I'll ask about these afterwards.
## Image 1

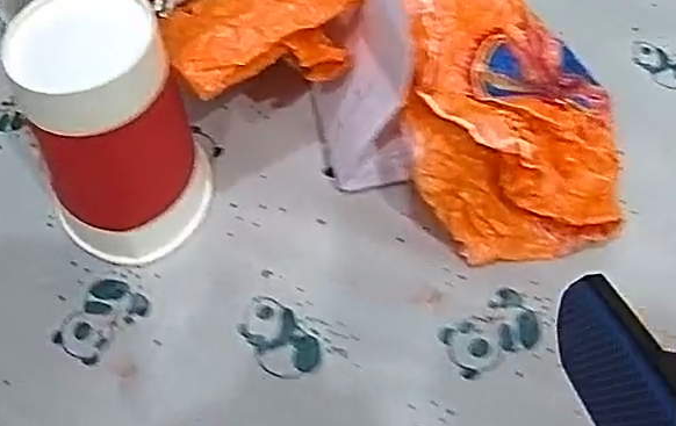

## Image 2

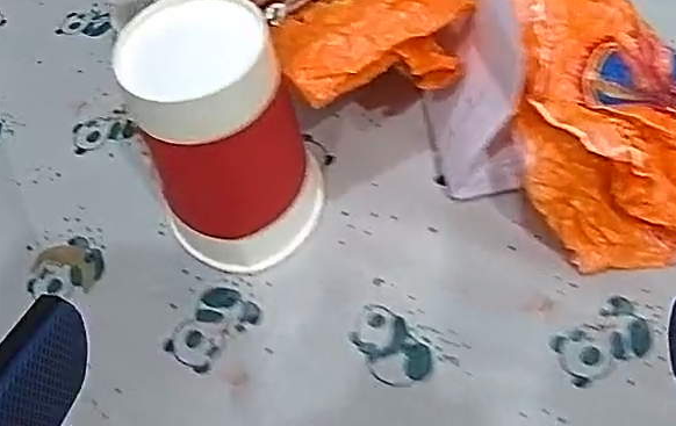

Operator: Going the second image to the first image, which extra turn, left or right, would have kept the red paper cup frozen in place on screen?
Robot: left
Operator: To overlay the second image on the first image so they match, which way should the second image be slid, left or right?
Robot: left
